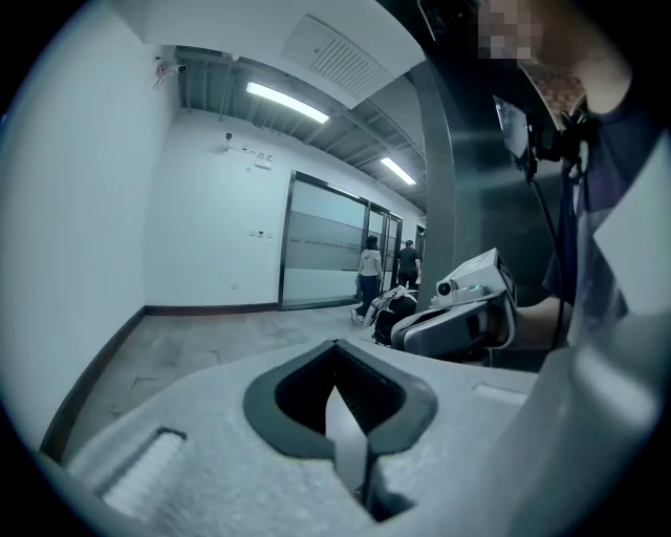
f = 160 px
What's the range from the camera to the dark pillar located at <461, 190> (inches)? Somewhere near 22.6 in.
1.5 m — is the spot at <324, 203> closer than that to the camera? No.
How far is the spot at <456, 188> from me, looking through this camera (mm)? Maybe 593 mm.
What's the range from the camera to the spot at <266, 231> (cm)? Maybe 246.6 cm.
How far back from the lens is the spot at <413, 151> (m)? Roughly 2.428 m from the viewpoint.
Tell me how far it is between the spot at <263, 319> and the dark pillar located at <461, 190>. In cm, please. Around 266.4 cm, point to point.
